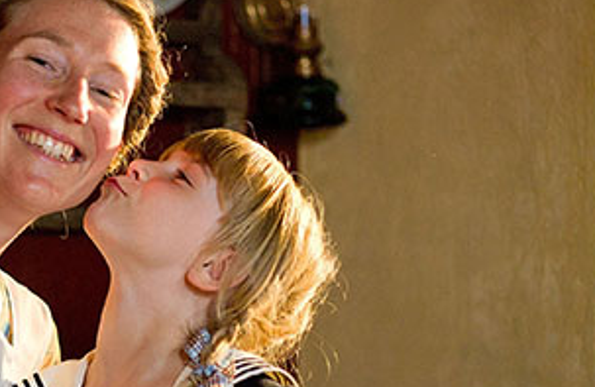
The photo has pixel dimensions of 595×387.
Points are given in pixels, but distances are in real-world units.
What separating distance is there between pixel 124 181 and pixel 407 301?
1.32m

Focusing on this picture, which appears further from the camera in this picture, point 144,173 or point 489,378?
point 489,378

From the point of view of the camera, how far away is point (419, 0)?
129 inches

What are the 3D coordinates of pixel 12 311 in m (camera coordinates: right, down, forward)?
(-0.44, 0.18, 2.15)

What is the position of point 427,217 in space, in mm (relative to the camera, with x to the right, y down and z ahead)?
(297, 55, 3261)

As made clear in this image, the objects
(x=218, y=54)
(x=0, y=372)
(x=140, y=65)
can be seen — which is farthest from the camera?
(x=218, y=54)

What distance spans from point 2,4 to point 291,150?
111 cm

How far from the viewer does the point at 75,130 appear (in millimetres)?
1997

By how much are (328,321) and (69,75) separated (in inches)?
50.0

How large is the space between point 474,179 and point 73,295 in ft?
3.26

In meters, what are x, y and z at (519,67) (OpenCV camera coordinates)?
(0.52, -0.29, 3.37)

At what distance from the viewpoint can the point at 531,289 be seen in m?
3.34

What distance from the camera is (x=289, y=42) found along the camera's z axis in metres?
3.09

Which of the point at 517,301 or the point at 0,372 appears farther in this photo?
the point at 517,301

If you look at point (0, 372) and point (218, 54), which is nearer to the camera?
point (0, 372)

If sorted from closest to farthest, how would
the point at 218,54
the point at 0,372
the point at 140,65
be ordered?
the point at 0,372
the point at 140,65
the point at 218,54

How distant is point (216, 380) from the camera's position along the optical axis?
1.83 m

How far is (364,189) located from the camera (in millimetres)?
3198

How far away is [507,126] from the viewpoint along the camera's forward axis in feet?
11.0

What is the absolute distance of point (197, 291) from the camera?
2029 mm

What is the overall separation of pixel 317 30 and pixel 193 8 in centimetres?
30

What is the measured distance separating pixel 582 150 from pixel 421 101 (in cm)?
42

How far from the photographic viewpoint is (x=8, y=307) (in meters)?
2.14
